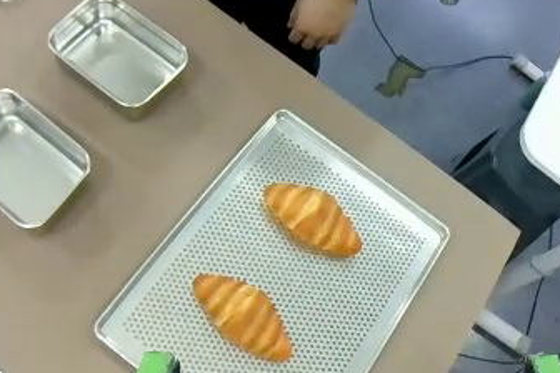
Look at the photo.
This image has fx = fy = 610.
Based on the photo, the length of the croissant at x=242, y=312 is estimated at 5.0 inches.
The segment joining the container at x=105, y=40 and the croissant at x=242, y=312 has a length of 18.0 inches.
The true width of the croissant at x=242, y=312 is 2.8 inches.
